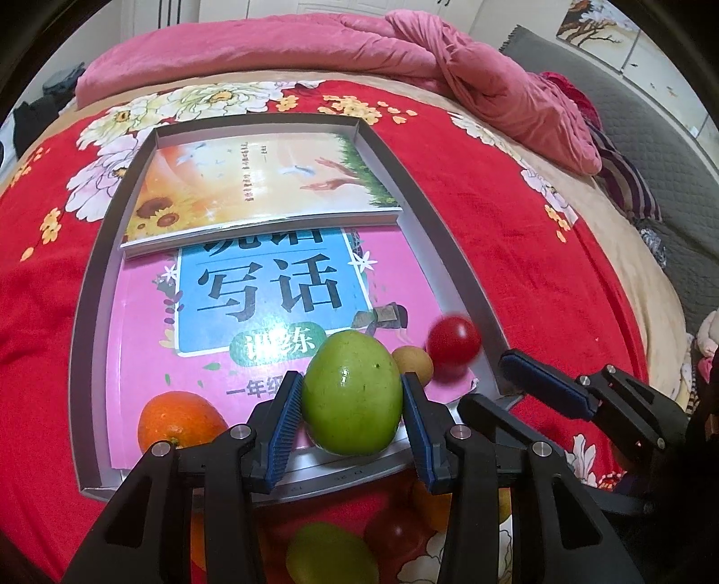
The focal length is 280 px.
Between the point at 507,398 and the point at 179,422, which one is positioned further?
the point at 507,398

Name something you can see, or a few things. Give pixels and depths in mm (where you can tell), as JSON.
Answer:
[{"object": "orange", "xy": [180, 422], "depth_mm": 78}, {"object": "tray", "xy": [90, 323]}, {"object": "green fruit", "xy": [351, 395], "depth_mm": 97}, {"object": "pink book", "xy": [148, 341], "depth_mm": 121}]

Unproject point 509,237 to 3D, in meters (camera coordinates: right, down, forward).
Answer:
(0.155, -0.070, 0.240)

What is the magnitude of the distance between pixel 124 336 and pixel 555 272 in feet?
1.211

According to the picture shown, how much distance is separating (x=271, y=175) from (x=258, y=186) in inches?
0.76

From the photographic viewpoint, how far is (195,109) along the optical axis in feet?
0.809

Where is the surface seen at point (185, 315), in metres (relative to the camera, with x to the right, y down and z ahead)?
(-0.094, 0.004, 0.135)

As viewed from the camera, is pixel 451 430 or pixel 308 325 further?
pixel 308 325

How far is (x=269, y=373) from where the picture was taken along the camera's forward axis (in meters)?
0.132

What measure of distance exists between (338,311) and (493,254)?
0.153 meters

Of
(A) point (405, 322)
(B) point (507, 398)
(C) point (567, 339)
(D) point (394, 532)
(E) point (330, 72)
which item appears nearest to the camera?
(D) point (394, 532)

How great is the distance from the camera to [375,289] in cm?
17.5

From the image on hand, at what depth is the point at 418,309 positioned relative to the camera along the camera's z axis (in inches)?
6.91

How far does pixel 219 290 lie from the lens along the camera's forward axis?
0.147 m

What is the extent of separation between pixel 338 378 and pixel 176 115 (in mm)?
373

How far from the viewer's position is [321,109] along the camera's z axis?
28.6cm

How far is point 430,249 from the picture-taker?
193mm

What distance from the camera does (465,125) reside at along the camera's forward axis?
1.187 ft
